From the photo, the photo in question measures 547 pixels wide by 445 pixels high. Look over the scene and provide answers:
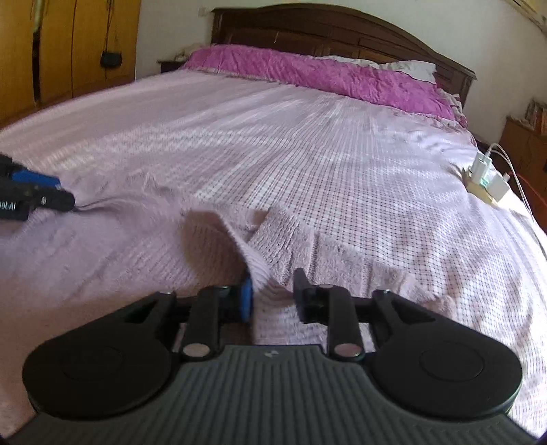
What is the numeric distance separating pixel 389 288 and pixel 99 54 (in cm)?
262.3

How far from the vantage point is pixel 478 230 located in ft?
1.022

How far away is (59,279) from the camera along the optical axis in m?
0.136

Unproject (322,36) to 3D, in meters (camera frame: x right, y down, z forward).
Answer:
(0.355, -1.320, 1.545)

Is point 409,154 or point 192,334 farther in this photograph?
point 409,154

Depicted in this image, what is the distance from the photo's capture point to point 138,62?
2.040 m

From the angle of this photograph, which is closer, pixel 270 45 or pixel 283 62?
pixel 283 62

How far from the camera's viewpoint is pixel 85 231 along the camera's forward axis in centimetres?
17.6

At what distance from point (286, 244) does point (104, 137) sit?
408mm

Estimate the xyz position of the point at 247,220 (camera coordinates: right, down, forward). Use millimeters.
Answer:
(-26, 6, 250)

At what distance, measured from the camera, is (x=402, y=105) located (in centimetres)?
121.4

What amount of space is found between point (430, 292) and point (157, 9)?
2.840 meters

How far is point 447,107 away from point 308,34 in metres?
1.119

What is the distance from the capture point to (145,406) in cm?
3.5

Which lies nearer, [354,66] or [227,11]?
[354,66]

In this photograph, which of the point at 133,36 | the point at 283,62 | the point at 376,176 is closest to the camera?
the point at 376,176

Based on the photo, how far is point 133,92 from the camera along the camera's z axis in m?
0.737

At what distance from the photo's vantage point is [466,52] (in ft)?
4.202

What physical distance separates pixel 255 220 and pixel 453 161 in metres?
0.740

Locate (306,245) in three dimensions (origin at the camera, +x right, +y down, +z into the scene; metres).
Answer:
(0.028, 0.028, 0.226)

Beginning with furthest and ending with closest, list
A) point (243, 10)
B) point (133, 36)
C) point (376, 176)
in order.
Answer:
1. point (133, 36)
2. point (243, 10)
3. point (376, 176)

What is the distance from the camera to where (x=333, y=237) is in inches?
10.02
